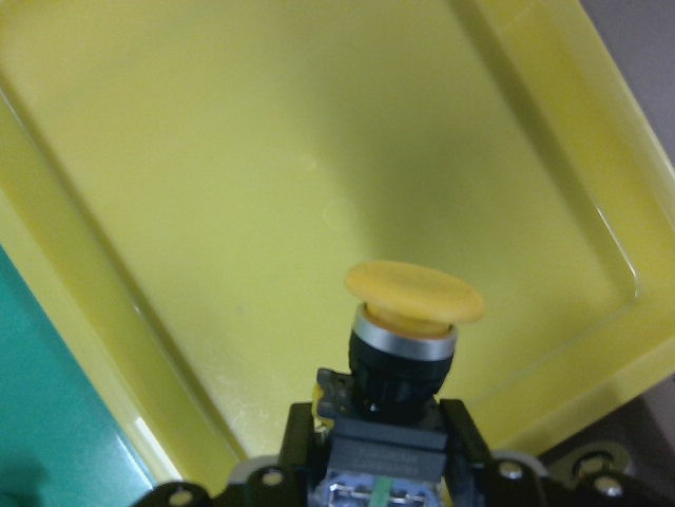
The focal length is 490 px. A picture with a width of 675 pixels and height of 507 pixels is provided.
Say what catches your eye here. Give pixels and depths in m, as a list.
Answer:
- yellow-capped button [412, 303]: 0.131 m

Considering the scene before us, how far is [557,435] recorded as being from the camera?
8.46 inches

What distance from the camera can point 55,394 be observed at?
24.4 centimetres

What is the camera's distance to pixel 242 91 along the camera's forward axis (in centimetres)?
23.4

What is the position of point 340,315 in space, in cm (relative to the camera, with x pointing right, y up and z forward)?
(0.0, -3.0, 24.1)

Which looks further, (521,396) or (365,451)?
(521,396)

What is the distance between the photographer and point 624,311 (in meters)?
0.238

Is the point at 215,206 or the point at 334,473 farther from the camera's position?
the point at 215,206

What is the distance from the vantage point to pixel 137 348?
228 mm

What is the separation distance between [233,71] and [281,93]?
2.5cm

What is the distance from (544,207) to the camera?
0.781 ft

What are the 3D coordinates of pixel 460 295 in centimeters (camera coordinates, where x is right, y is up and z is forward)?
(3.4, -1.2, 13.9)

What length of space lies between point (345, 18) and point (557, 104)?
0.350ft

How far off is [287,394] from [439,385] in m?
0.125

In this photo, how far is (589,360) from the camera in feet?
0.751

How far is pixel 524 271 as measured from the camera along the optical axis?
0.240 metres

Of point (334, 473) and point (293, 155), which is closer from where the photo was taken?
point (334, 473)

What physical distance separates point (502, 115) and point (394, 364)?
0.156 metres
